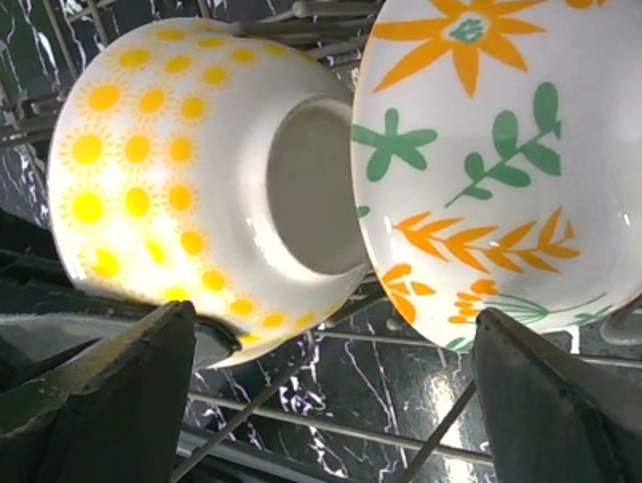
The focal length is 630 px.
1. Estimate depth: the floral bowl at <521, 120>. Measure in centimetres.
The floral bowl at <521, 120> sits about 13.0 centimetres away.
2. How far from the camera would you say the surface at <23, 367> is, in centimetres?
Looks like 18.9 centimetres.
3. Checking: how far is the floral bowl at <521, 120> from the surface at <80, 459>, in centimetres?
It comes to 10.3 centimetres.
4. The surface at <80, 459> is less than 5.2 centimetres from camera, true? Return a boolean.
false
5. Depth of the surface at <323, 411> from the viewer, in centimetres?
Estimated at 47.1 centimetres.
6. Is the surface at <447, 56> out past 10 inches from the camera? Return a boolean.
false
